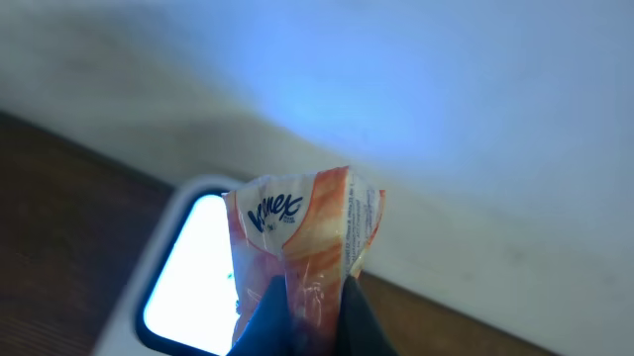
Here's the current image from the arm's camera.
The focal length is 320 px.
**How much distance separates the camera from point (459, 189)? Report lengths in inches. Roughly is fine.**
8 inches.

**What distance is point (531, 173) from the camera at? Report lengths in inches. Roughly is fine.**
7 inches.

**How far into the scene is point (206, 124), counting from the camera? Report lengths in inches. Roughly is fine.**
8 inches.

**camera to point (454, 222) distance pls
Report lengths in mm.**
222 millimetres.

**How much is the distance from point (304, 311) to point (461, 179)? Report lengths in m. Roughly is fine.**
0.16 metres.

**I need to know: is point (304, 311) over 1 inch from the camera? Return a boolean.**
True

